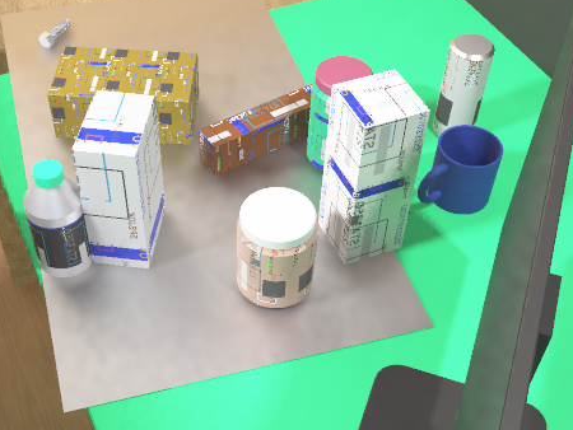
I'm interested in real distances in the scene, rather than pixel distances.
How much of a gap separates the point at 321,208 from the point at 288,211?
123mm

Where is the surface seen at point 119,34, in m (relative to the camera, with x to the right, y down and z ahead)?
(-0.242, -0.261, 1.255)

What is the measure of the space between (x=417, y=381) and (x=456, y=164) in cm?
26.3

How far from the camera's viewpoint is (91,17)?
1.28 meters

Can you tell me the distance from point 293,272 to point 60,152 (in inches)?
14.88

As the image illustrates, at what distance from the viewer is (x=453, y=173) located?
994mm

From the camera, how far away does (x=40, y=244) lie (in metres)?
0.91

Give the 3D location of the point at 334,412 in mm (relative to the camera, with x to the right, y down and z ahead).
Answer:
(47, 193, 839)

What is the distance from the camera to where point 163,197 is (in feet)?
3.27

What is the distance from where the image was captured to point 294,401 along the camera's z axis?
84.6 centimetres

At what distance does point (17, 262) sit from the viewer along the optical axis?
1.77 meters

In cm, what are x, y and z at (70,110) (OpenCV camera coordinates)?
(-26.6, -12.9, 106.2)

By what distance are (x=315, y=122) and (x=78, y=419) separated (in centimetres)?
87.4

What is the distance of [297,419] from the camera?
0.83m

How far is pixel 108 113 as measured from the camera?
0.87 metres

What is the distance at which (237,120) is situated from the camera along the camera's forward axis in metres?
1.06
